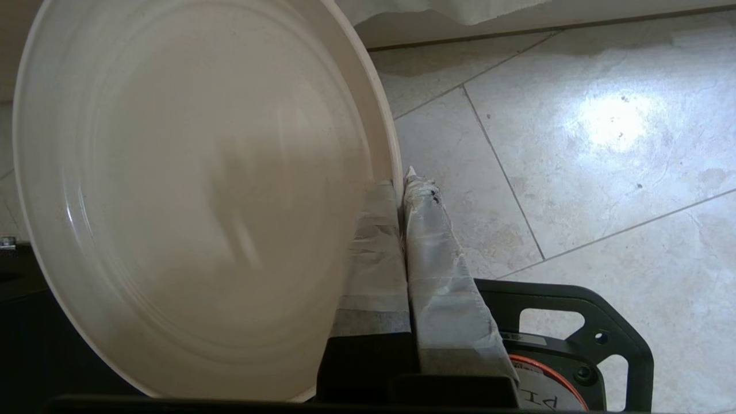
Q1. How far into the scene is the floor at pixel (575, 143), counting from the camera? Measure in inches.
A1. About 23.3 inches

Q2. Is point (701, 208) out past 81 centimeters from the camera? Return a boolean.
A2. False

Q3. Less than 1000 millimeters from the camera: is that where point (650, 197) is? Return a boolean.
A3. True

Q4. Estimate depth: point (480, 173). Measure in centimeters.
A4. About 63.6 centimeters

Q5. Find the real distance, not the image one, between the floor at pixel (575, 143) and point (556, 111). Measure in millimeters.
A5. About 60 millimeters

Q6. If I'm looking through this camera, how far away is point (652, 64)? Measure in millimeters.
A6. About 550 millimeters

